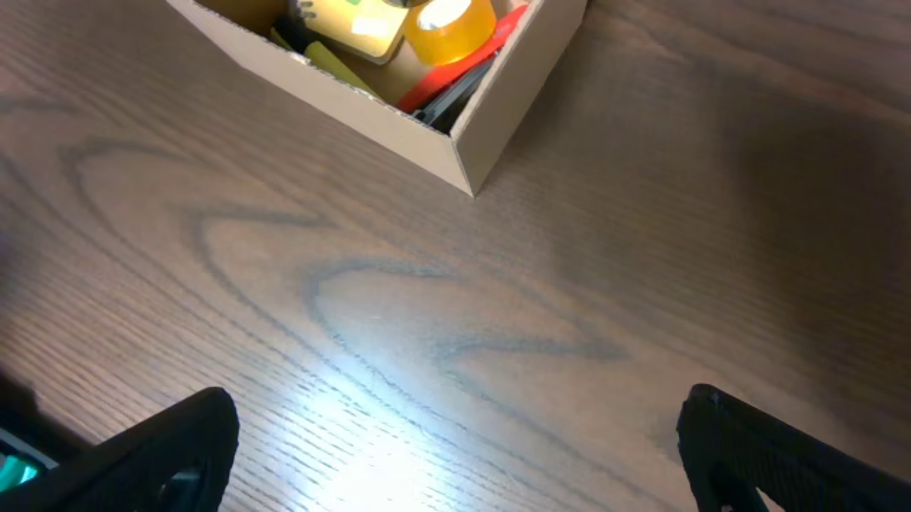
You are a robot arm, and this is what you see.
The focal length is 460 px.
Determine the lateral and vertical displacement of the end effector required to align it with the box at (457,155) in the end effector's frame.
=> Go 2 mm right and 25 mm up.
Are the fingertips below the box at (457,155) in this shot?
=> Yes.
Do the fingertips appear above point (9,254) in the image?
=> No.
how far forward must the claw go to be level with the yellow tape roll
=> 216 mm more.
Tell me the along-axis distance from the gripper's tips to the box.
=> Roughly 137 mm ahead of the tips.
